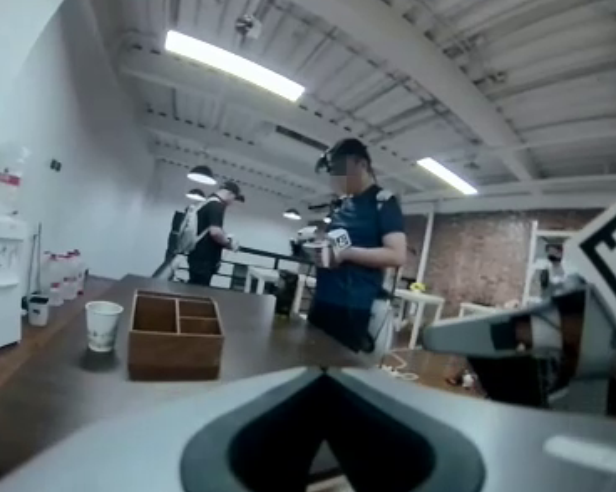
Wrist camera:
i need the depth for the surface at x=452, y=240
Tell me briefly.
About 13.1 feet.

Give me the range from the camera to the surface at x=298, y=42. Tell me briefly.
6.3 feet or so.

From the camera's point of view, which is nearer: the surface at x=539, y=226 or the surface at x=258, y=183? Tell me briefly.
The surface at x=539, y=226, by the look of it.

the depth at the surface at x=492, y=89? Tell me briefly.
Roughly 5.9 feet.

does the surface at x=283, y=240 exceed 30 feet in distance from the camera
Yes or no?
No.

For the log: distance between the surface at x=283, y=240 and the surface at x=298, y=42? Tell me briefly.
Just about 11.9 feet.

